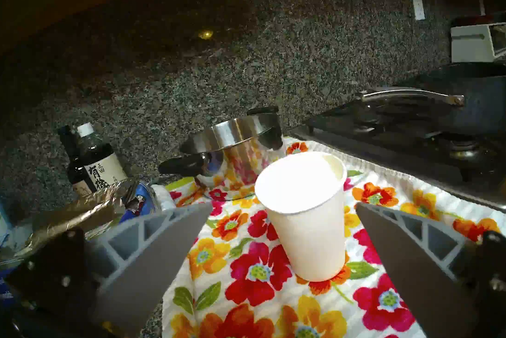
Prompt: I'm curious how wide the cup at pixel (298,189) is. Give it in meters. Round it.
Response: roughly 0.07 meters

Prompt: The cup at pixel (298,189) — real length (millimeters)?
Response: roughly 123 millimeters

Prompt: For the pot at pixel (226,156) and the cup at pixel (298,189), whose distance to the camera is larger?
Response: the pot

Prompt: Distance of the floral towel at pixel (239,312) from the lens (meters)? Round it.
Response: roughly 0.20 meters

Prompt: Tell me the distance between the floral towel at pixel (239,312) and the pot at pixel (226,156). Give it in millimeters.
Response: roughly 204 millimeters

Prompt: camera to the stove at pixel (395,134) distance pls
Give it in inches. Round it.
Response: roughly 17 inches

